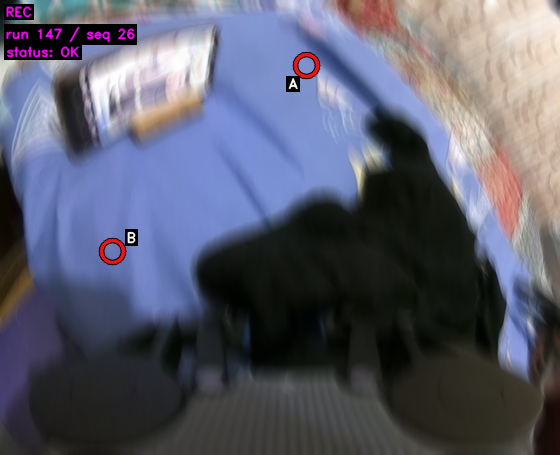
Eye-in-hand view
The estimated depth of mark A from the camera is 40 cm.
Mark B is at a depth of 14 cm.
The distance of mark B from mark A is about 44 cm.
